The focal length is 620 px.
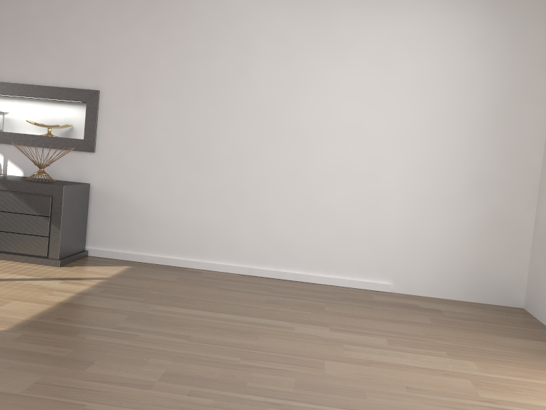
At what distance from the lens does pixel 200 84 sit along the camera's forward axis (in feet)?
16.3

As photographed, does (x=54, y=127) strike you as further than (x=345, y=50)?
Yes

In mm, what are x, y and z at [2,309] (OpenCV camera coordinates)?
(-1476, 570, 3357)

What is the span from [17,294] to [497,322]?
312 cm

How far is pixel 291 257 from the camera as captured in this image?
197 inches

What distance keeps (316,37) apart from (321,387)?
3.01m

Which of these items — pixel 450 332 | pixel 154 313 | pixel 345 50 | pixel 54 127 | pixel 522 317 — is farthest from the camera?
pixel 54 127

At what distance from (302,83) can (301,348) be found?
237cm

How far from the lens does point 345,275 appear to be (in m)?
4.97

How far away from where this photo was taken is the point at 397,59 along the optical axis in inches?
190

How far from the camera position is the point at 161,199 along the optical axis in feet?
16.6

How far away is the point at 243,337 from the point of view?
332 cm

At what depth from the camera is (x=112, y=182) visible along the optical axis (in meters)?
5.11

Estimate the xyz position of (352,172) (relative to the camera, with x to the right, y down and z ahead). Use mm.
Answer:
(623, -251, 4907)

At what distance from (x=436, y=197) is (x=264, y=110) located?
4.92 feet

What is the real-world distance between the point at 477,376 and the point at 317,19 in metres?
2.95

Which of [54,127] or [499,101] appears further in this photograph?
[54,127]

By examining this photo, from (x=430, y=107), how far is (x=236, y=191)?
64.8 inches

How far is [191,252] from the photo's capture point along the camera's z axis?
16.7 feet

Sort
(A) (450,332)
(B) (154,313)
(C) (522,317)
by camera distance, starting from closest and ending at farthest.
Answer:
(B) (154,313) < (A) (450,332) < (C) (522,317)

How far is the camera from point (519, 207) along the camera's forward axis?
480 centimetres

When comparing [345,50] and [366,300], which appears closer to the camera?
[366,300]

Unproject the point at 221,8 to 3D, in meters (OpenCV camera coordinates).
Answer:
(-0.40, -1.56, 4.92)
